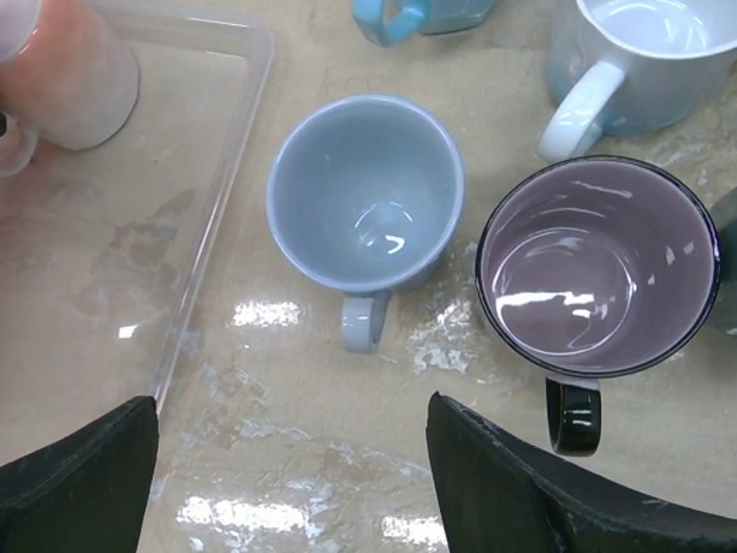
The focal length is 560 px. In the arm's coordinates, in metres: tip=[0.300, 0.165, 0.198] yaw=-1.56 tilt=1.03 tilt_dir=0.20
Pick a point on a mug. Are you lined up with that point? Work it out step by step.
Mug: at (364, 194)
Where the gripper would land if lowered vertically: (391, 409)
Offset right in the image ~ -0.005 m
Offset up in the image ~ 0.111 m
Image right, in the arm's axes = (cos(yaw), sin(yaw)) = (cos(-1.56), sin(-1.56)) = (0.011, -1.000)
Image up, in the arm's axes = (-sin(yaw), cos(yaw)) = (1.000, 0.011)
Move = offset right * image right + offset up * image up = -0.005 * (0.011, -1.000) + 0.111 * (1.000, 0.011) = (0.111, 0.006) m
Goal = tip + move = (0.300, 0.165) + (0.111, 0.006) = (0.411, 0.171) m
Length of the move = sqrt(0.111**2 + 0.006**2) = 0.111 m
Lined up (within 0.02 m)? 0.111 >= 0.02, so no
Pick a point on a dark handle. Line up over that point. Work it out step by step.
Dark handle: at (575, 406)
Where the gripper would land if lowered vertically: (391, 409)
Offset right in the image ~ 0.086 m
Offset up in the image ~ 0.000 m
Image right, in the arm's axes = (cos(yaw), sin(yaw)) = (cos(-1.56), sin(-1.56)) = (0.011, -1.000)
Image up, in the arm's axes = (-sin(yaw), cos(yaw)) = (1.000, 0.011)
Move = offset right * image right + offset up * image up = 0.086 * (0.011, -1.000) + 0.000 * (1.000, 0.011) = (0.001, -0.086) m
Goal = tip + move = (0.300, 0.165) + (0.001, -0.086) = (0.301, 0.079) m
Length of the move = sqrt(0.001**2 + (-0.086)**2) = 0.086 m
Lined up already (within 0.02 m)? 0.086 >= 0.02, so no
